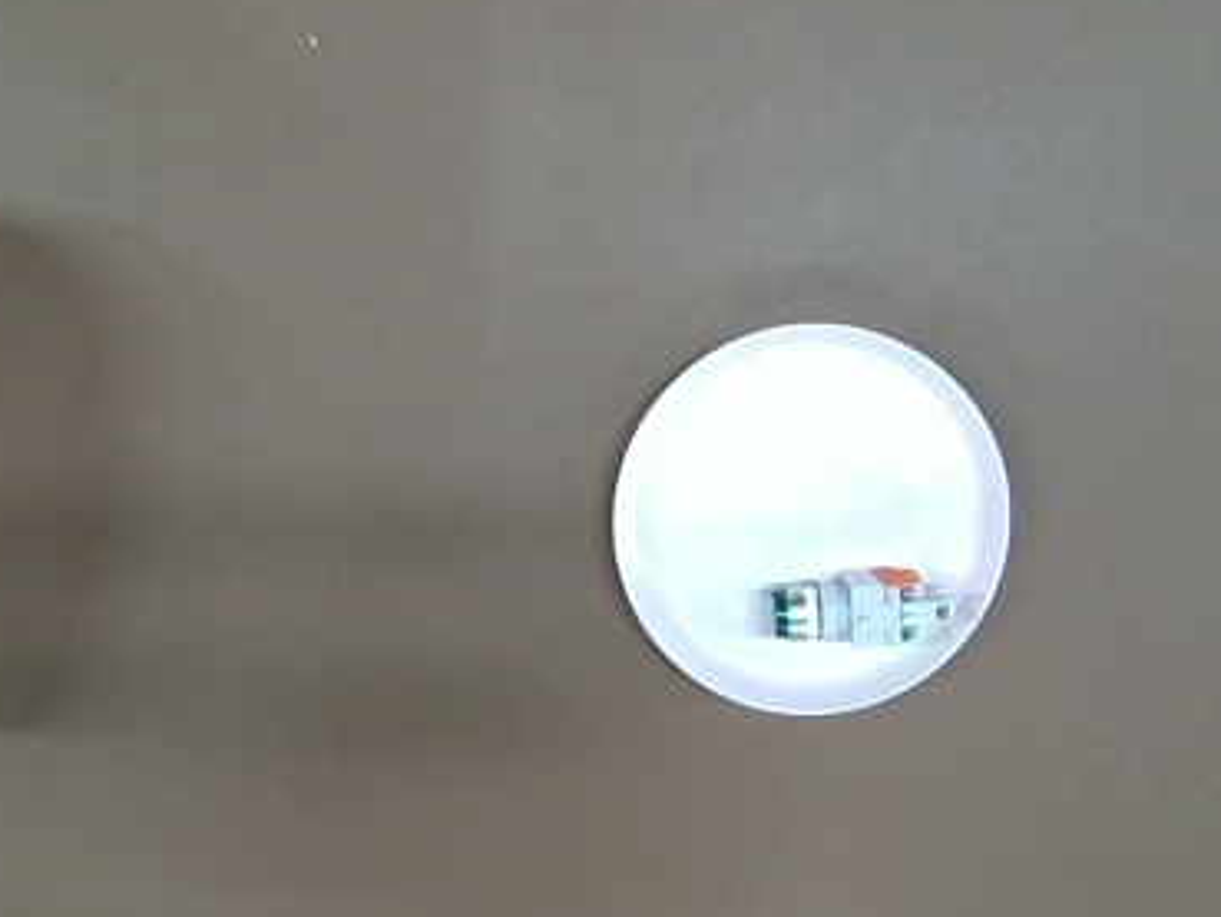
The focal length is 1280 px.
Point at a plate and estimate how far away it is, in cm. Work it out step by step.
Position in the image: (818, 451)
Edges: (613, 519), (1007, 519)
Size in pixels = 1007 - 613 = 394 px
Physical size ~ 18.5 cm
Distance from the camera = focal length * physical size / size in pixels = 1280 * 18.5 / 394 = 60.1 cm
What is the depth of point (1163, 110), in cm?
58.3
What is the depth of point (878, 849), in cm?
63.7
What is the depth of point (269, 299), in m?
0.61
